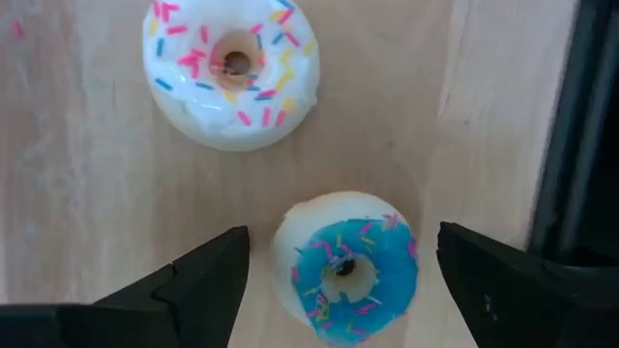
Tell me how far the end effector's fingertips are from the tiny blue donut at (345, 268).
The straight-line distance between the gripper tips and the tiny blue donut at (345, 268) is 1.3 cm.
